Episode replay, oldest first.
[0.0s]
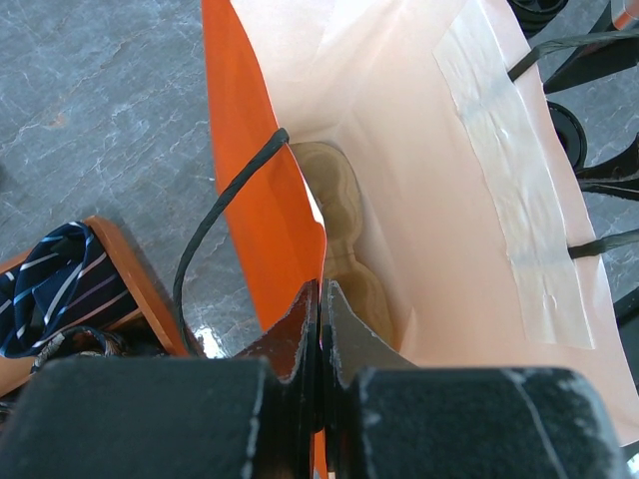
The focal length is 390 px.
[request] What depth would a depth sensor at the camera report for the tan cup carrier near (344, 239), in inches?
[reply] 13.6 in
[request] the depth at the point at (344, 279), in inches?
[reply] 13.4 in
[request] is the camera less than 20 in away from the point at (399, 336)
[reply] Yes
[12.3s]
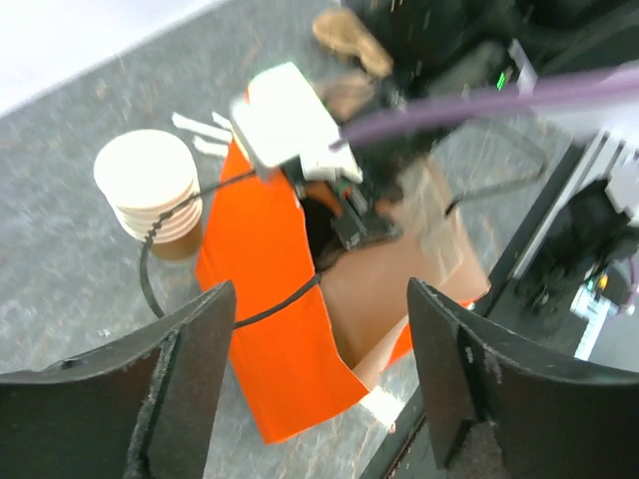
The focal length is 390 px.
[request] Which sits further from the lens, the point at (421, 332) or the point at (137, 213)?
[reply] The point at (137, 213)
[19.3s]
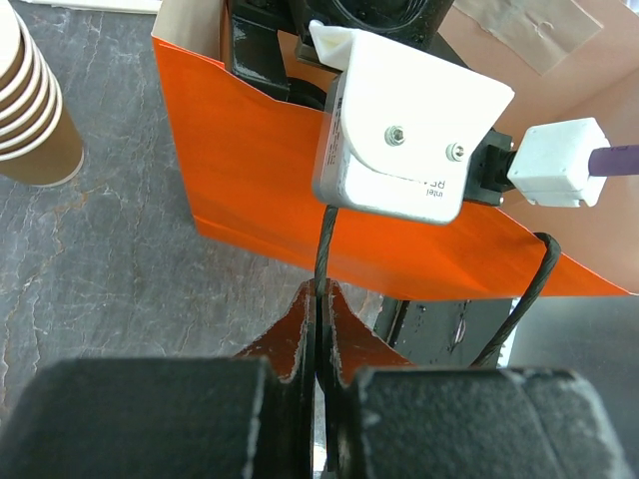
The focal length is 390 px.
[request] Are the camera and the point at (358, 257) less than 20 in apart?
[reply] Yes
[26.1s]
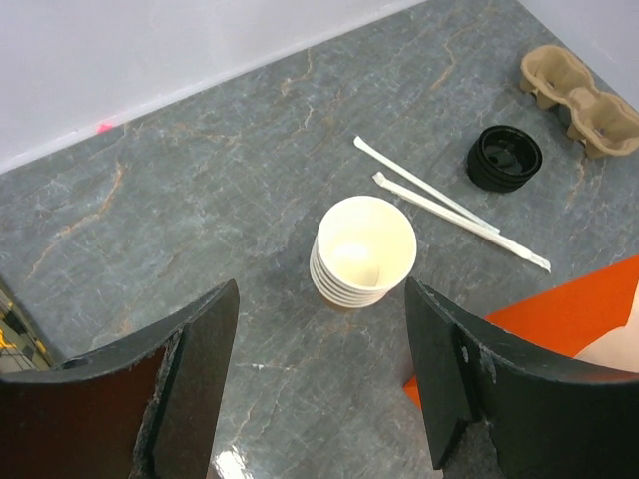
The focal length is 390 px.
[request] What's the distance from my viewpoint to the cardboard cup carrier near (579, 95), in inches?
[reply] 23.5 in
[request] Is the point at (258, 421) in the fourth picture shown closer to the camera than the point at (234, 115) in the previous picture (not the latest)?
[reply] No
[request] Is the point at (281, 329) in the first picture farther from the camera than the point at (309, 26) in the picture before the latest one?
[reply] No
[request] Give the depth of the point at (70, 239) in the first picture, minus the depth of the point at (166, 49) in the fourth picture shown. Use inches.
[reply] -7.8 in
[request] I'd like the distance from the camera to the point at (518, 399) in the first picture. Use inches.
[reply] 1.2 in
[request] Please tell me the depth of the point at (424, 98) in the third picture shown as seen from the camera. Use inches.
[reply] 4.1 in
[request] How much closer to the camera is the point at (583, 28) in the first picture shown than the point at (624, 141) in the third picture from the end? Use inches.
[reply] 8.4 in
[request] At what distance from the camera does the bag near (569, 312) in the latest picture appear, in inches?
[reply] 10.6 in
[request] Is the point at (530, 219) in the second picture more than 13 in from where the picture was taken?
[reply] Yes
